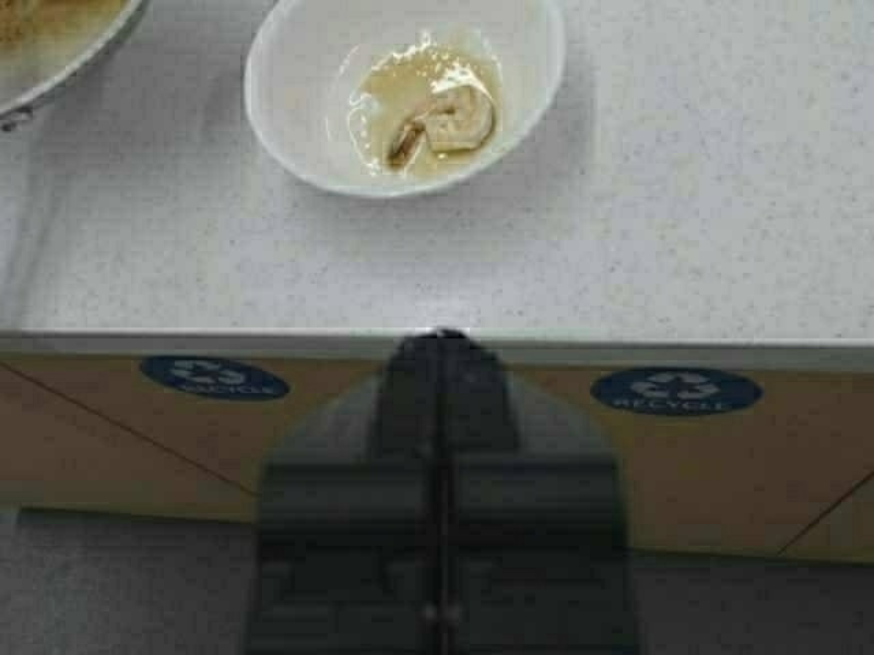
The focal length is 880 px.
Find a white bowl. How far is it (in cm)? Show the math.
Location: (314, 53)
Edges: (246, 98), (553, 98)
Apparent size = 553 - 246 = 307 px
Physical size ≈ 14.2 cm
Depth = focal length × physical size / apparent size = 880 × 14.2 / 307 = 40.7 cm
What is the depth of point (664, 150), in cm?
40.6
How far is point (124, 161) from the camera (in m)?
0.455
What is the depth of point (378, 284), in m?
0.410
